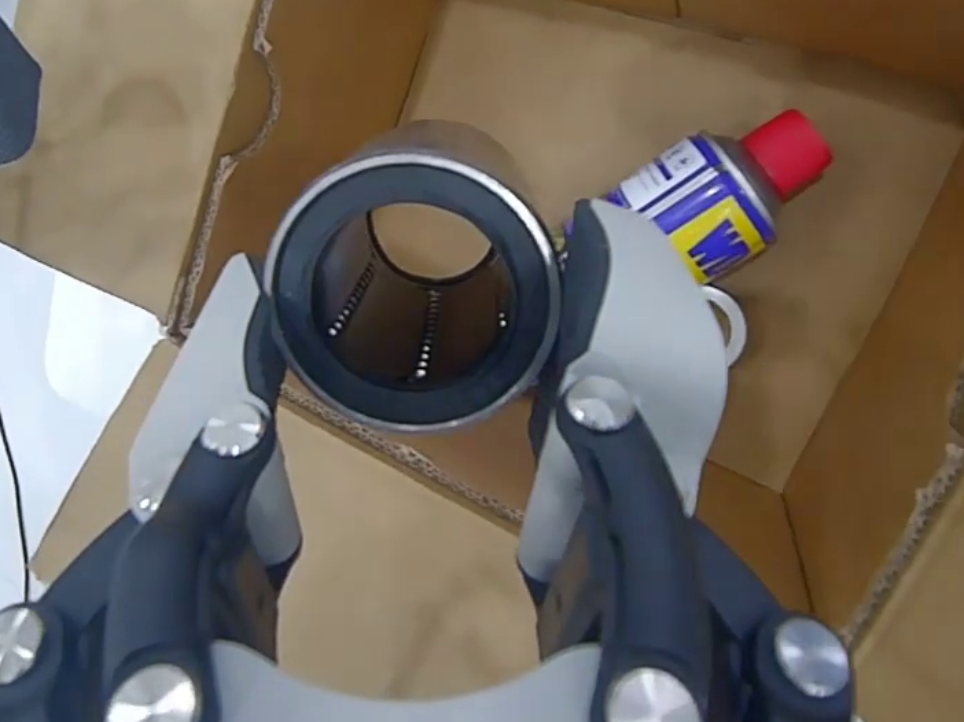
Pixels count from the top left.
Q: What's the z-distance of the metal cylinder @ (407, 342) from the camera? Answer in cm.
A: 13
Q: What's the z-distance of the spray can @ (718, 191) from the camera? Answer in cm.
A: 29
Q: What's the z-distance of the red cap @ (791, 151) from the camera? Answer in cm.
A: 29
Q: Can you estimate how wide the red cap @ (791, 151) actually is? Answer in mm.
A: 29
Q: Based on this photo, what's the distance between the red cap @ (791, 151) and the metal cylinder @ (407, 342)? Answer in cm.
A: 24
